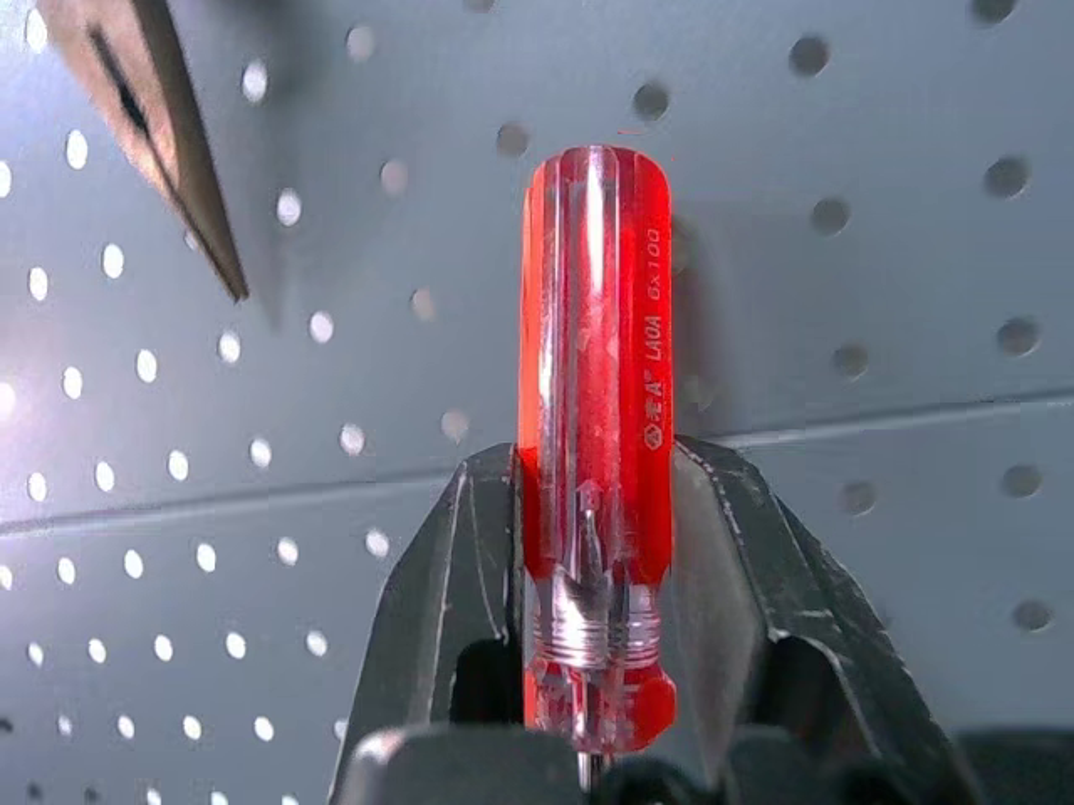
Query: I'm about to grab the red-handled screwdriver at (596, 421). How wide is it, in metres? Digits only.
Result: 0.023
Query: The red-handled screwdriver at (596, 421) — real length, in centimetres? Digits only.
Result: 9.1
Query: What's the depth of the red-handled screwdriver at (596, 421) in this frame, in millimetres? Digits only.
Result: 94
